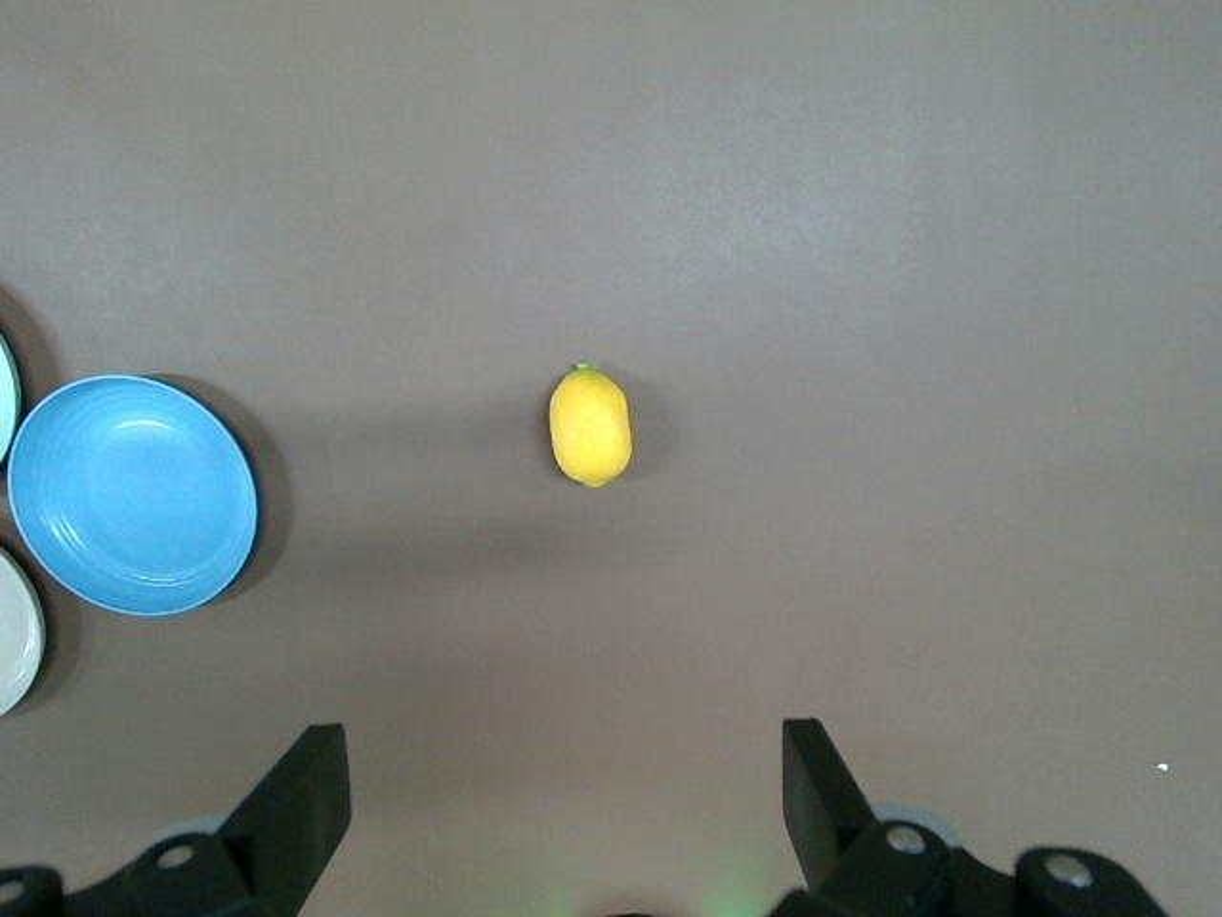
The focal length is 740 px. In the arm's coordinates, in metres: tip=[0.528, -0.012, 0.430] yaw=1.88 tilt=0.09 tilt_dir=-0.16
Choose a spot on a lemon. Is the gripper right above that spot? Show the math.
Lemon: pixel (592, 434)
Going straight down, the gripper lands at: (617, 437)
Gap right in the picture ≈ -0.018 m
Gap up in the picture ≈ 0.004 m
Picture right, in the arm's axes = (cos(yaw), sin(yaw)) = (cos(1.88), sin(1.88)) = (-0.304, 0.953)
Picture up, in the arm's axes = (-sin(yaw), cos(yaw)) = (-0.953, -0.304)
Move = gap right · picture right + gap up · picture up = -0.018 · (-0.304, 0.953) + 0.004 · (-0.953, -0.304) = (0.002, -0.018) m
New position = tip + move = (0.528, -0.012) + (0.002, -0.018) = (0.530, -0.030) m
Distance to move = √(0.002² + (-0.018)²) = 0.018 m
Lined up (within 0.02 m)? 0.018 < 0.02, so yes
